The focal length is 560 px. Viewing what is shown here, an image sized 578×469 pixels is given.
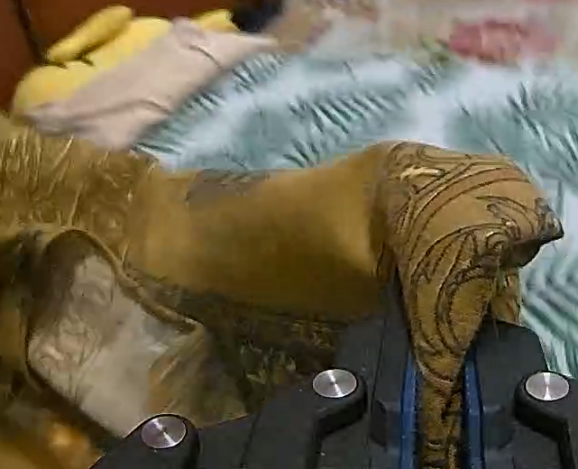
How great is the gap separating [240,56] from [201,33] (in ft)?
0.196

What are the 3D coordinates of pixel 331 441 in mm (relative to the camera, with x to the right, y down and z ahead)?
(5, 30, 76)

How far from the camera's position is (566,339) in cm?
26.5

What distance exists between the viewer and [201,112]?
57.1cm

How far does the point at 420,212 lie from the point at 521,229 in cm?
1.9

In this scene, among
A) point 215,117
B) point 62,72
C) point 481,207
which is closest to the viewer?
point 481,207

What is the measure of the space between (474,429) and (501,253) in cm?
3.0

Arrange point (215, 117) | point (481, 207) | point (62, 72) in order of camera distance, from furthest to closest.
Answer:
1. point (62, 72)
2. point (215, 117)
3. point (481, 207)

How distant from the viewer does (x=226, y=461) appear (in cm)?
7.6

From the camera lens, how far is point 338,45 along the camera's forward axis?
4.152 ft

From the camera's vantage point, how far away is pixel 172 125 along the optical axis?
565mm

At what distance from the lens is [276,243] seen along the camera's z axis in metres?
0.137

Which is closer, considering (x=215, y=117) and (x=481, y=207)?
(x=481, y=207)

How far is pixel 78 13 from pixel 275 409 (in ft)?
3.945

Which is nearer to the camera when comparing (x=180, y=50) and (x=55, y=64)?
(x=180, y=50)

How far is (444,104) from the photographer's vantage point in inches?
18.29

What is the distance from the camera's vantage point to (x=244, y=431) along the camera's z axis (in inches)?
3.17

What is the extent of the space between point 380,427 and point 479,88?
1.479 feet

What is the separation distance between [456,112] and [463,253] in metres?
0.392

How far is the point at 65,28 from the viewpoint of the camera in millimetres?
1060

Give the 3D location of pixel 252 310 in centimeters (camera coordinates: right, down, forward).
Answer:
(-1.0, 2.0, 14.4)

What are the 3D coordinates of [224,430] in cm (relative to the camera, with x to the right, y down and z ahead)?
(-1.1, 3.0, 8.2)
